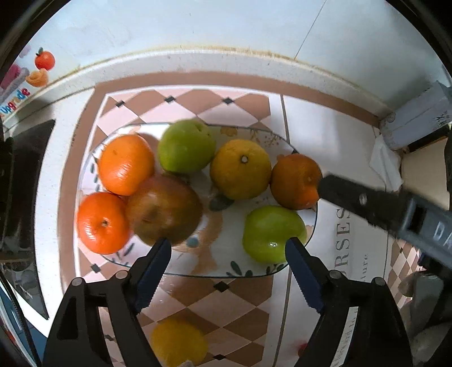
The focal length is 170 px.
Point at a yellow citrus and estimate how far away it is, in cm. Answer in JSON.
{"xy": [240, 169], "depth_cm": 13.3}
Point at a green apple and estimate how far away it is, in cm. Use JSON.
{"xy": [185, 149], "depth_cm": 13.8}
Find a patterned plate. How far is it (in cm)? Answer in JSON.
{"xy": [214, 271], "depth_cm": 15.0}
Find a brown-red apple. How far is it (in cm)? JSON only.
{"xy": [163, 210], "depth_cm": 11.8}
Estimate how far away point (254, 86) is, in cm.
22.7
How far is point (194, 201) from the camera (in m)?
0.132
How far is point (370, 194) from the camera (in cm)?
6.6
